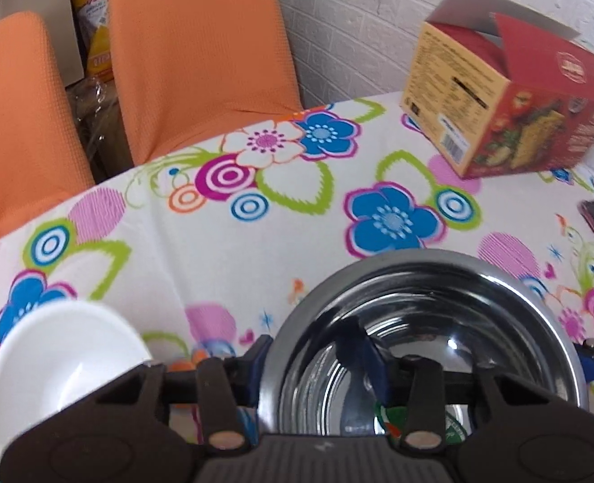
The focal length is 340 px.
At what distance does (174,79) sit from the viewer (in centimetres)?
56.6

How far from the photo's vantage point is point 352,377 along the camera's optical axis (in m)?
0.140

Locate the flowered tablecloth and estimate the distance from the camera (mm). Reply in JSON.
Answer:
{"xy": [227, 250], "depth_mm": 216}

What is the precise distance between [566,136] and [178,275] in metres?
0.378

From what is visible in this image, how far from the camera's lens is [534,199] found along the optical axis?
0.875ft

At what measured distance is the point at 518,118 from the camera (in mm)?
217

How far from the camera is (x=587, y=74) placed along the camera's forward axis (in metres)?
0.205

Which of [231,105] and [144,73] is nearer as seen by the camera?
[144,73]

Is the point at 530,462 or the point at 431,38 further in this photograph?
the point at 431,38

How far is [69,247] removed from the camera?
0.210 m

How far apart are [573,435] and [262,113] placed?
2.407 feet

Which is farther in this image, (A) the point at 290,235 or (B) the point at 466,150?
(B) the point at 466,150

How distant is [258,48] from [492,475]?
0.728m

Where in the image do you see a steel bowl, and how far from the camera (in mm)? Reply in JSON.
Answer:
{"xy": [425, 313], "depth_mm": 146}

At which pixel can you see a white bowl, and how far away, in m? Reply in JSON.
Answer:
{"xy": [65, 358], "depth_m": 0.150}

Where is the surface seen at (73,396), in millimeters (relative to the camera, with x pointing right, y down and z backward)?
(-136, 88, -151)

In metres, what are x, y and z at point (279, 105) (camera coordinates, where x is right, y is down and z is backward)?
(-0.042, -0.301, -0.700)

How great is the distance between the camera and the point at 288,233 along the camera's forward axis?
226mm

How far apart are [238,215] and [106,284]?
104 mm

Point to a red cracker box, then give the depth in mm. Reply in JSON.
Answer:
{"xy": [510, 110], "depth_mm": 208}

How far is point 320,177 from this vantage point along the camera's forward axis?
0.849ft
